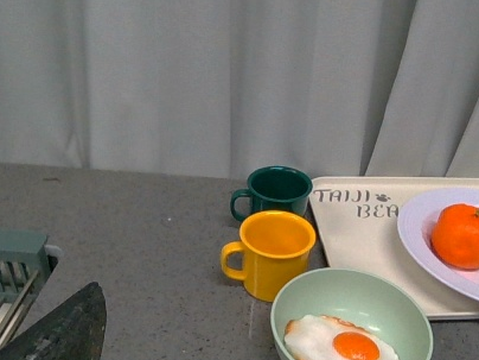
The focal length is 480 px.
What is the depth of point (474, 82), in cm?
62.3
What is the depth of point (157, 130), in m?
0.661
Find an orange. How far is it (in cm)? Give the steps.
Pixel: (465, 235)
Opposite edges: (456, 267), (476, 207)
Apparent span = √((476 − 456)² + (267 − 207)²) = 63 px
True span ≈ 7.2 cm
Depth = focal length × true span / apparent span = 480 × 7.2 / 63 = 54.9 cm
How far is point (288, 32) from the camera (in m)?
0.582
